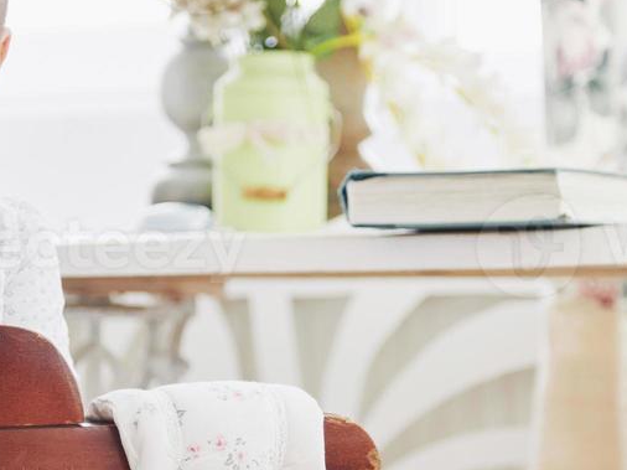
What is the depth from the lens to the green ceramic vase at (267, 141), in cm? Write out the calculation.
Opposite edges: (267, 50), (267, 233)
True size across the line of sight ≈ 17.3 cm
Size in the image = 233 - 50 = 183 px
Focal length ≈ 1630 px
Depth = focal length · true size / size in the image = 1630 · 17.3 / 183 = 154.1 cm
